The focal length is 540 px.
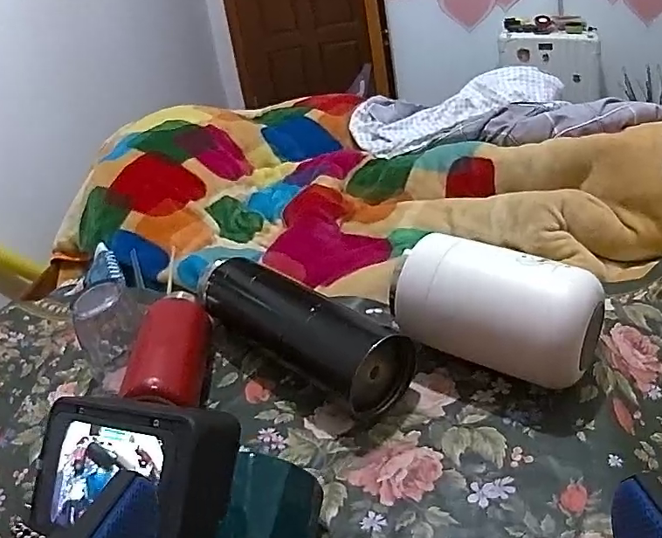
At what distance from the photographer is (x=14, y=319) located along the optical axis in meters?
0.765

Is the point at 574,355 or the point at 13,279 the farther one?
the point at 13,279

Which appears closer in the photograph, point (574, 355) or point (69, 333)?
point (574, 355)

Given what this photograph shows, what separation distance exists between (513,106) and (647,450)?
666mm

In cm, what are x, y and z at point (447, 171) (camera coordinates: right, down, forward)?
(17.9, -15.4, 82.0)

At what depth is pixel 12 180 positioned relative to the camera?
4.824 feet

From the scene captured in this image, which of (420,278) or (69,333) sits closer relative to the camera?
(420,278)

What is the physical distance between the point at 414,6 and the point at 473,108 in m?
1.215

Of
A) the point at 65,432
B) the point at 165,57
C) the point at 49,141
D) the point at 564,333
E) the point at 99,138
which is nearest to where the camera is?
the point at 65,432

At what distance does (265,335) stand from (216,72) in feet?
8.981

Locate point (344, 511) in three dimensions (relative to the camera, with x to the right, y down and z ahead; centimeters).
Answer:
(0.6, 14.1, 29.4)

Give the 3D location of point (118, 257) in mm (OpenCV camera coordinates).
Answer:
(-320, -23, 770)

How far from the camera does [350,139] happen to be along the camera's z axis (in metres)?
1.107

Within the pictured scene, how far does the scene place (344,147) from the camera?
1108 millimetres

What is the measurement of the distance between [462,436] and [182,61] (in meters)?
2.564

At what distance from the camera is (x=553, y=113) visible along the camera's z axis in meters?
0.783

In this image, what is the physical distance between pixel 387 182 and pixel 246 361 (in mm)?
504

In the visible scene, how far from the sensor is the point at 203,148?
0.976 m

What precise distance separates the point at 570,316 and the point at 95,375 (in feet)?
1.321

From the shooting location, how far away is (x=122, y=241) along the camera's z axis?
78.6 cm

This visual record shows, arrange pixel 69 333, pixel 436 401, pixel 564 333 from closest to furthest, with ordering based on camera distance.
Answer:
pixel 564 333 < pixel 436 401 < pixel 69 333

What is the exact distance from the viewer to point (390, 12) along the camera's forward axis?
1974 mm

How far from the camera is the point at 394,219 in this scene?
2.518 feet
